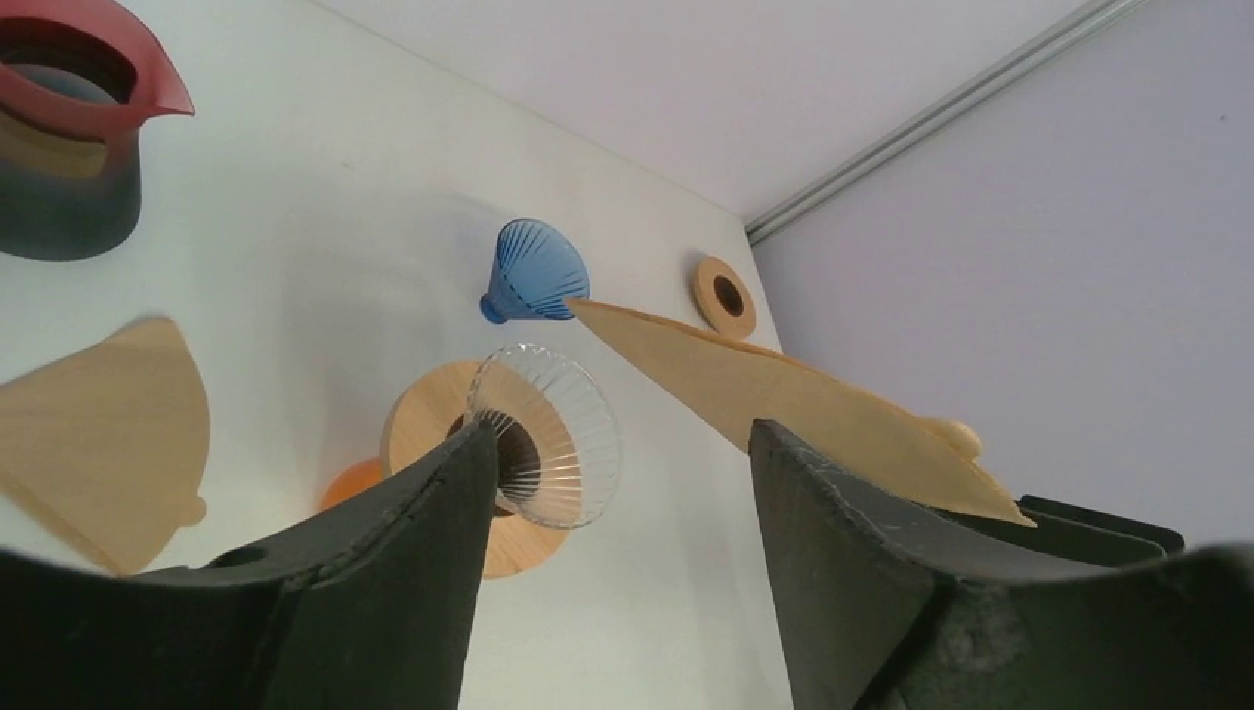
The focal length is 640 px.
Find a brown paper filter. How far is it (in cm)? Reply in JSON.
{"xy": [107, 413], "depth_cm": 35.0}
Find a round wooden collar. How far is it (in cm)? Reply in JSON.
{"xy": [725, 302], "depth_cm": 88.0}
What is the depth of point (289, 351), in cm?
43.6
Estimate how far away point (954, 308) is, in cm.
85.6
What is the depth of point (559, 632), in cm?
49.6
